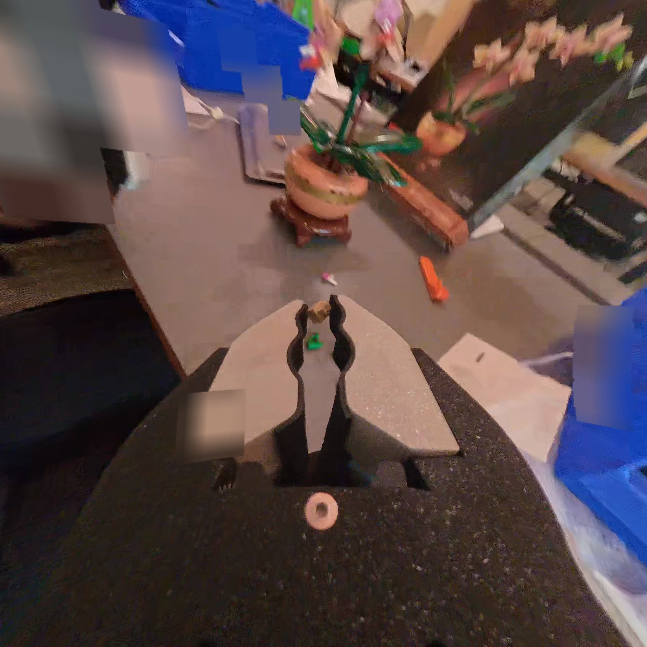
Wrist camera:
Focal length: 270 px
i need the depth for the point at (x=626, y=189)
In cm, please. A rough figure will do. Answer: It's 118 cm away.
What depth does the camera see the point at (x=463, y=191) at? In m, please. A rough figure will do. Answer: 0.32 m, roughly.
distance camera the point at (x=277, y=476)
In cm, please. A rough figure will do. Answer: The depth is 15 cm.
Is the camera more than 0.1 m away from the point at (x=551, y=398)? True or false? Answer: True.
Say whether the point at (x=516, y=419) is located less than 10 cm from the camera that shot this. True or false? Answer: False.
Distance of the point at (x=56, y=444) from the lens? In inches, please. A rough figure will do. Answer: I'd estimate 10 in.
